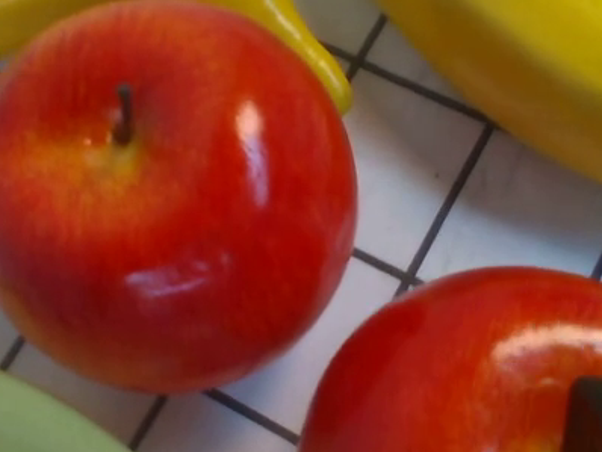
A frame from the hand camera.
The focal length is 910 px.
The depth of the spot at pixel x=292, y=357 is 22.6 cm.
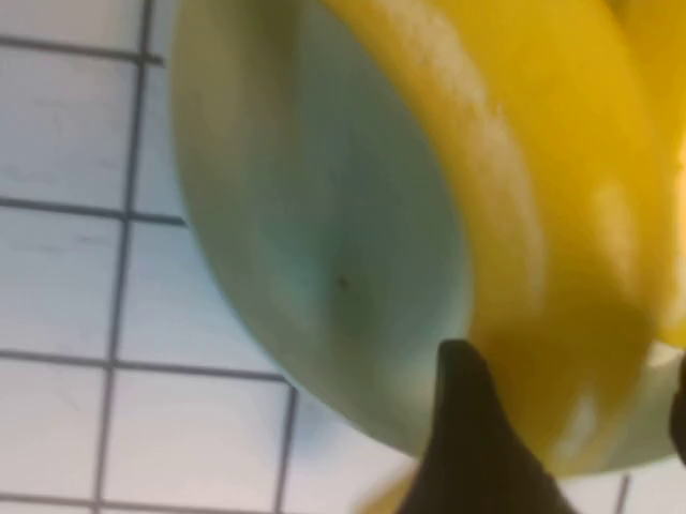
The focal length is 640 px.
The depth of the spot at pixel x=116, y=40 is 16.2 cm.
